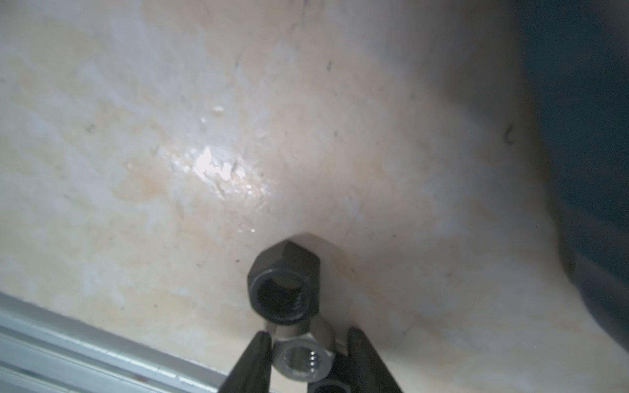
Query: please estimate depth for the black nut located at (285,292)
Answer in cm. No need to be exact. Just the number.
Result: 8
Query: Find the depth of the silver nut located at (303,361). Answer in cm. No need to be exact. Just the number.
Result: 9
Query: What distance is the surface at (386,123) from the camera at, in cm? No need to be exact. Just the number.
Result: 6
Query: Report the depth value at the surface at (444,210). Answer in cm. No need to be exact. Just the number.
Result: 7
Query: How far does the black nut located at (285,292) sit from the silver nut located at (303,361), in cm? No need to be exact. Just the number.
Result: 3
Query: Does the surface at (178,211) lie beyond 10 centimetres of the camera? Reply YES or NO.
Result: NO
